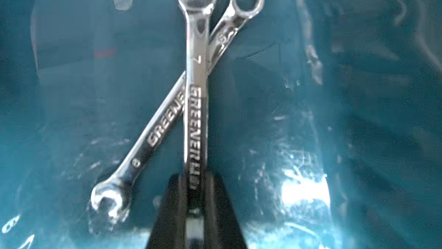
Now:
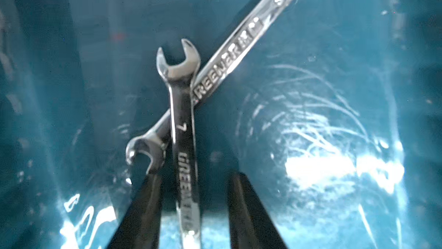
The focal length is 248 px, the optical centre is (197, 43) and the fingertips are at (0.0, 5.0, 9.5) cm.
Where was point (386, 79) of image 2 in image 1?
[313, 123]
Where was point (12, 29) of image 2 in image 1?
out of view
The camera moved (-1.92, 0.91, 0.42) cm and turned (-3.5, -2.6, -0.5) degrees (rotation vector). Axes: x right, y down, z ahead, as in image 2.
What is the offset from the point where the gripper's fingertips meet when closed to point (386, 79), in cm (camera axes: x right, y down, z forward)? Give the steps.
Same point in image 1: (313, 123)
Lens distortion: small
With the camera's turn undone = (313, 123) rotated by (3.5, 2.6, 0.5) degrees = (324, 109)
Shift in x = 324 - 386 = -62 px
Pixels from centre = 324 - 197 = 127 px
Depth = (focal length × move right - pixels from centre × move ahead) / shift = (248 × (-1.92) - 127 × 0.42) / (-62) = (-476.16 - 53.34) / (-62) = -529.5 / (-62) = 8.5 cm
Right of the camera = (x - centre x) × depth / focal length = (386 - 197) × 8.5 / 248 = 6.5 cm
Down from the camera = (y - centre y) × depth / focal length = (79 - 43) × 8.5 / 248 = 1.2 cm
From the fingertips = (right, down, depth) - fingertips = (6.5, 1.2, 8.5) - (0.0, 5.0, 9.5) = (6.5, -3.8, -1.0) cm
Between the fingers? no
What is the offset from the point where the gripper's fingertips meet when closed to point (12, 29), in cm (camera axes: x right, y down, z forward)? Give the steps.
Same point in image 1: out of view, so can't triangulate
Depth by eye ≈ 8.9 cm
Right of the camera = (x - centre x) × depth / focal length = (12 - 197) × 8.9 / 248 = -6.6 cm
Down from the camera = (y - centre y) × depth / focal length = (29 - 43) × 8.9 / 248 = -0.5 cm
From the fingertips = (right, down, depth) - fingertips = (-6.6, -0.5, 8.9) - (0.0, 5.0, 9.5) = (-6.6, -5.5, -0.6) cm
Between the fingers? no
